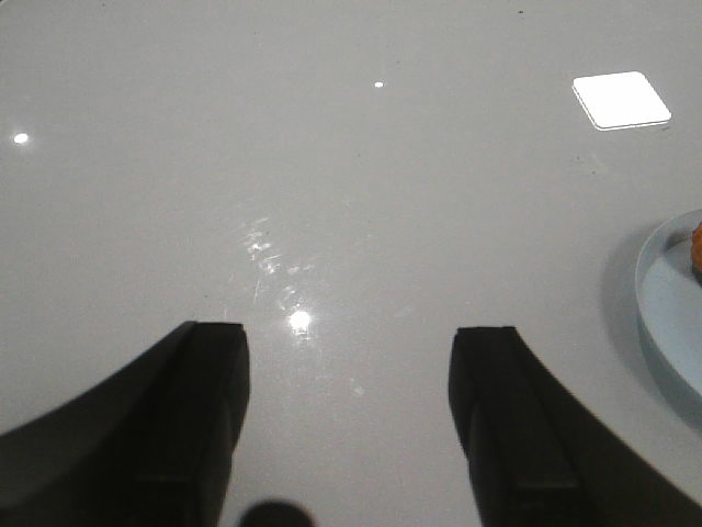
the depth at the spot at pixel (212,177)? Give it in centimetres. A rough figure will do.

48 centimetres

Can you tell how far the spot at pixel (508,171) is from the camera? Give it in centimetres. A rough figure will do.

47 centimetres

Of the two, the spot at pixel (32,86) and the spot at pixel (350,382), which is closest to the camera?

The spot at pixel (350,382)

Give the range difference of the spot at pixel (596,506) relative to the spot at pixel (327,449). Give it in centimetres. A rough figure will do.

-26 centimetres

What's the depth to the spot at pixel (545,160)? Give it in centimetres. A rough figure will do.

47 centimetres

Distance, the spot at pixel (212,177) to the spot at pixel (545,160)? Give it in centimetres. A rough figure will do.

29 centimetres

